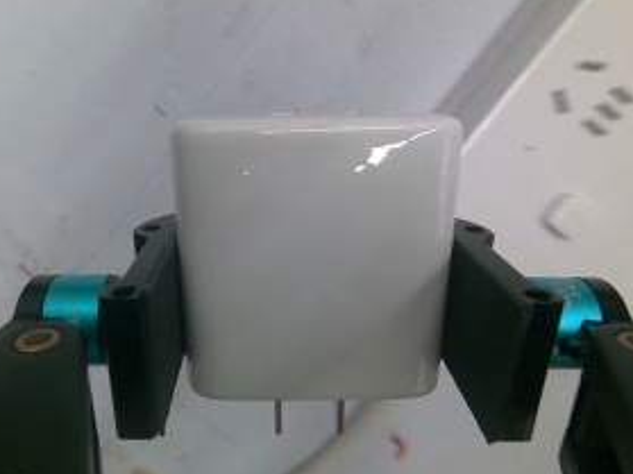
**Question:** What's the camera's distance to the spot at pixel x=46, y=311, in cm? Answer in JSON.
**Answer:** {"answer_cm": 8.0}

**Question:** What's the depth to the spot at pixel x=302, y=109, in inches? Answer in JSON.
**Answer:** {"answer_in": 7.5}

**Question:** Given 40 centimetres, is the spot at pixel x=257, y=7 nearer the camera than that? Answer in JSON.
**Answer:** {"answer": true}

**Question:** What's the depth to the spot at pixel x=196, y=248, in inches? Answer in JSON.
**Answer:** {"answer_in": 3.4}

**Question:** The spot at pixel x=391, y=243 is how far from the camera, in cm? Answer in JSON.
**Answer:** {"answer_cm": 8.8}

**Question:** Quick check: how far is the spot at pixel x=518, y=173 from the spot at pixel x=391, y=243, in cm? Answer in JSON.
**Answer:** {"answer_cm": 10.2}

